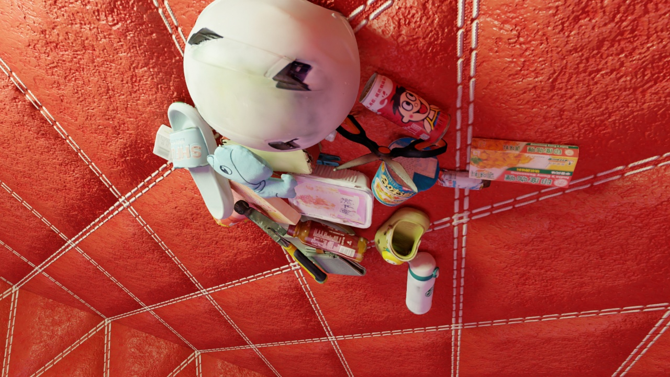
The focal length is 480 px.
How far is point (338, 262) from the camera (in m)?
1.13
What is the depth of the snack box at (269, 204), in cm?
97.3
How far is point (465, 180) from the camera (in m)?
0.83
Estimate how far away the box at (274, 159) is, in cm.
87.5
